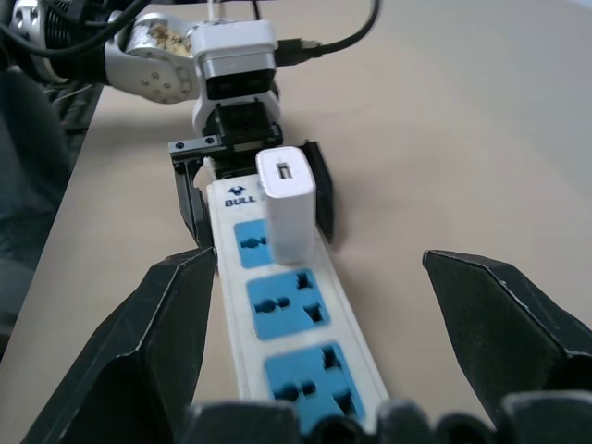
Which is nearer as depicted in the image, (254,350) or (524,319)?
(524,319)

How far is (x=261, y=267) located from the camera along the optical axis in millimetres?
194

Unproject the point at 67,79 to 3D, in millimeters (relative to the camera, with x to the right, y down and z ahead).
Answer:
(-185, -118, 298)

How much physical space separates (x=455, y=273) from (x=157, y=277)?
68 mm

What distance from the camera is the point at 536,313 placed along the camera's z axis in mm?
65

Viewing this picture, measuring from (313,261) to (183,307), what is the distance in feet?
0.43

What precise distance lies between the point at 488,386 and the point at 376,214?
190 mm

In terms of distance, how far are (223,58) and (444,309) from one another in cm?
17.4

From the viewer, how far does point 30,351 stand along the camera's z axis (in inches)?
7.49

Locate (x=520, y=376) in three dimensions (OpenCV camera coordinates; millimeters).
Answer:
(42, 29, 66)

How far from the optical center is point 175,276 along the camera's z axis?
0.07 meters

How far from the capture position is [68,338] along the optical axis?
0.20 metres

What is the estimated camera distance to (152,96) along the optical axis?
0.31m

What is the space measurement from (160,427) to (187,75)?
0.935 feet

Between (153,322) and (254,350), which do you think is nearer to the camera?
(153,322)

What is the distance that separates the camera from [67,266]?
229 millimetres

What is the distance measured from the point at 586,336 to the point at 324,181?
0.19 metres

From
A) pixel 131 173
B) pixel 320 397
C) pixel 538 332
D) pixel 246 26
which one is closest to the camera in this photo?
pixel 538 332

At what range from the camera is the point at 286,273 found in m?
0.19

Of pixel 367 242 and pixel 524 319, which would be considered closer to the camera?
pixel 524 319

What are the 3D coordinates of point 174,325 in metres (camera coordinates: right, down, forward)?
(-0.022, 0.019, 0.068)

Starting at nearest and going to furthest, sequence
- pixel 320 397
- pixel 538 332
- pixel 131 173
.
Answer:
pixel 538 332, pixel 320 397, pixel 131 173

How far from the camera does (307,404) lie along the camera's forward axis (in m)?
0.15
